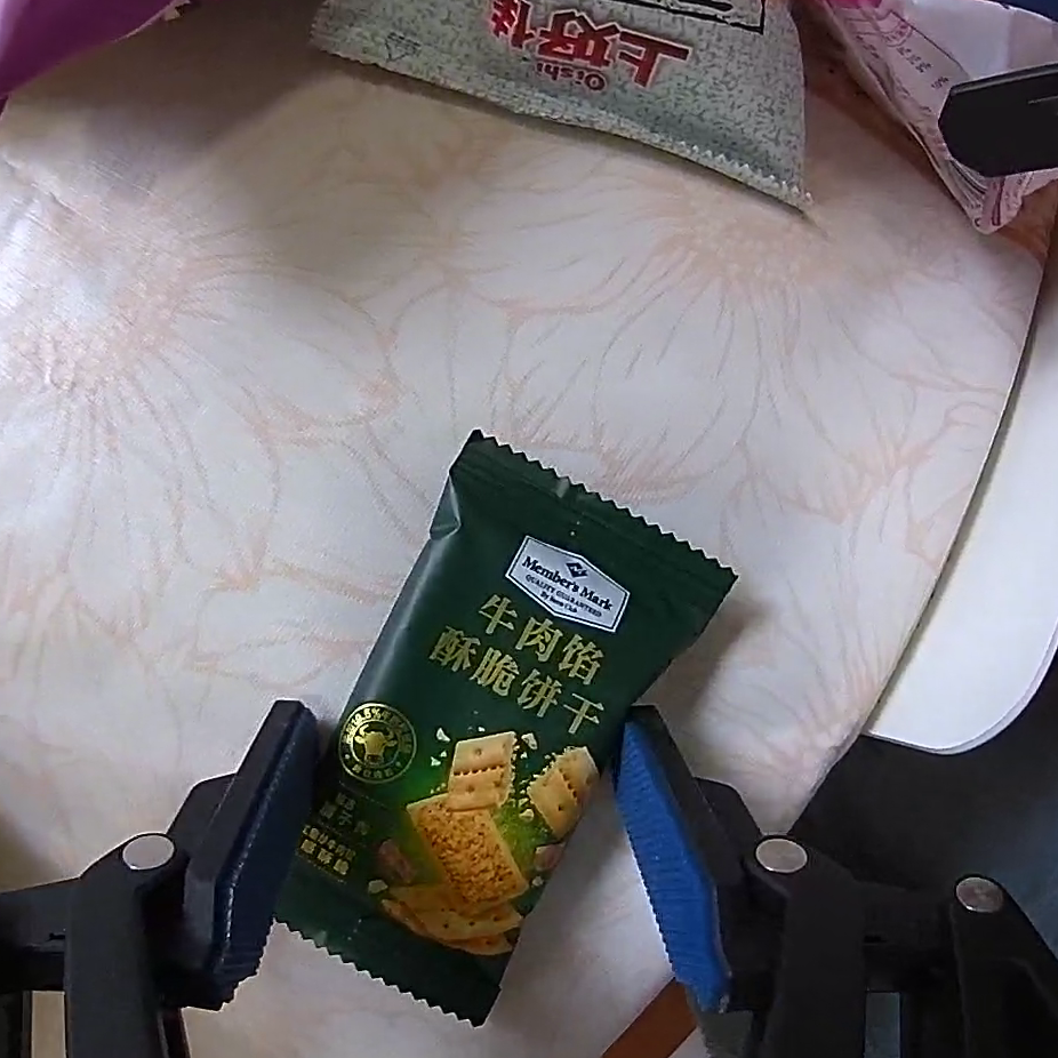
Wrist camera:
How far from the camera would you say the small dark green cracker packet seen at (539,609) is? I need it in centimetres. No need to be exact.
11 cm
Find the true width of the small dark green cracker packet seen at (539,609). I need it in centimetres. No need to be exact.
4 cm
